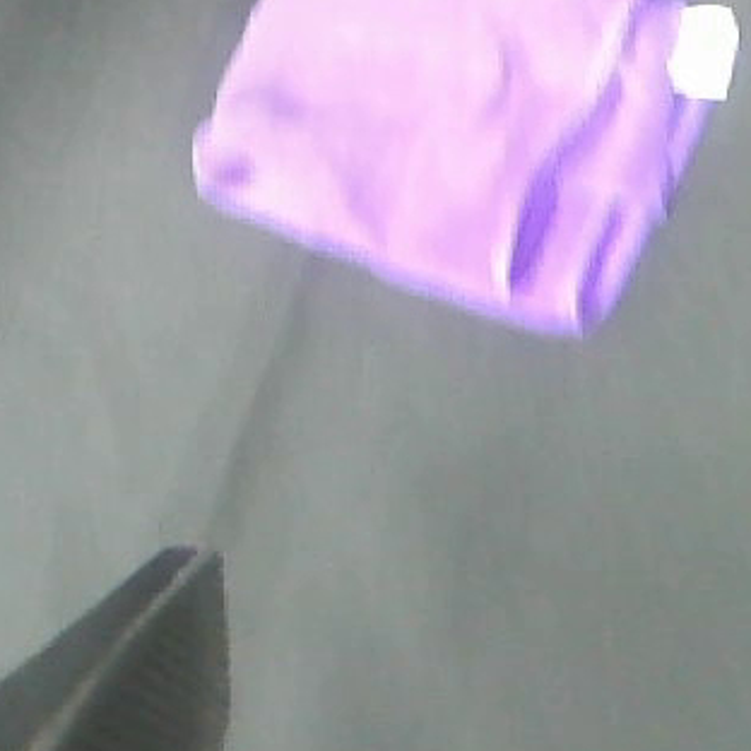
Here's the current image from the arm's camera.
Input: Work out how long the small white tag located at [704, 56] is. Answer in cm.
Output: 3.4
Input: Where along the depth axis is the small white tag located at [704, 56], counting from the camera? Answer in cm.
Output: 42.9
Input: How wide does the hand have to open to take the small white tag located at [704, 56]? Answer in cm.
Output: 2.2
